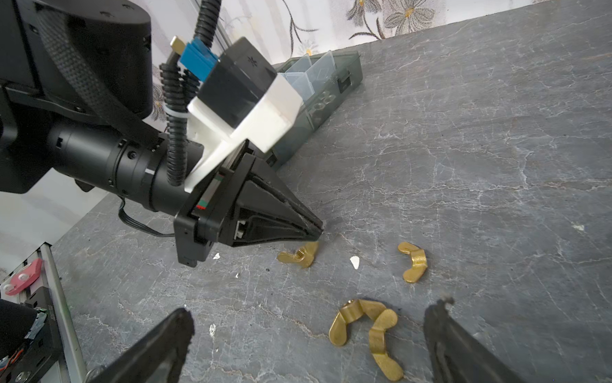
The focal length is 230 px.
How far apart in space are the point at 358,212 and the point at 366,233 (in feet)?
0.089

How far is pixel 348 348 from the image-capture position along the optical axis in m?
0.180

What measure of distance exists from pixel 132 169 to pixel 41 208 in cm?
64.7

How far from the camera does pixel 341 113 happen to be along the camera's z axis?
39.8 centimetres

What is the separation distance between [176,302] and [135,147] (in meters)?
0.194

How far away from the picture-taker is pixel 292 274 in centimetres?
23.9

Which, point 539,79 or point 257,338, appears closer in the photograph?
point 257,338

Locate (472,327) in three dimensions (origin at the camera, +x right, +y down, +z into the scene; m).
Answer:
(0.113, 0.086, 0.160)

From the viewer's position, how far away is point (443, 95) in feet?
1.066

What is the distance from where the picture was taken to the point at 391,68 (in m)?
0.429

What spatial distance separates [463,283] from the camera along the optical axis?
0.585ft

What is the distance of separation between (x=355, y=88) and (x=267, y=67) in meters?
0.358

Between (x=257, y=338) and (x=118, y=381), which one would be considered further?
(x=257, y=338)

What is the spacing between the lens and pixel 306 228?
7.68 inches

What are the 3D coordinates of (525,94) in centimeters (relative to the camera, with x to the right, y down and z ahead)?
(25.0, -10.3, 26.8)

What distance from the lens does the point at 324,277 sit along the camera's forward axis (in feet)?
0.735

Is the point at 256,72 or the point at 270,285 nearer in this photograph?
the point at 256,72

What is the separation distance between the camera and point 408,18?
1.617ft

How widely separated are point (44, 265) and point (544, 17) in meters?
0.997

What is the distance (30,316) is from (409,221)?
530mm

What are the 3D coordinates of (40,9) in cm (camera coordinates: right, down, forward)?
(-12.3, -7.9, 10.5)

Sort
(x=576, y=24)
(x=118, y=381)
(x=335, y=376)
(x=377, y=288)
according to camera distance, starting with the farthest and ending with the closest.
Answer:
(x=576, y=24)
(x=377, y=288)
(x=335, y=376)
(x=118, y=381)

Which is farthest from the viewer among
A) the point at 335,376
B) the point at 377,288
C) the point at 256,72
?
the point at 377,288
